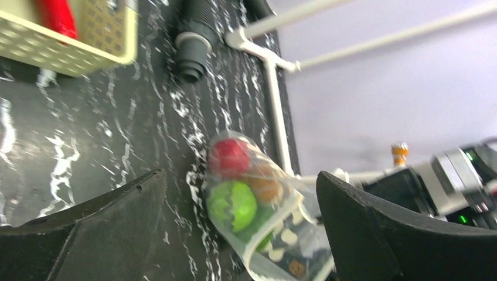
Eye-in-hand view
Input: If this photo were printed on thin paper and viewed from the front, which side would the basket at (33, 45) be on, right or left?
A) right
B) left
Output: B)
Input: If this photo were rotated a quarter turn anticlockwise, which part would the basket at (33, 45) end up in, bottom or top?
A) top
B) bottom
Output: B)
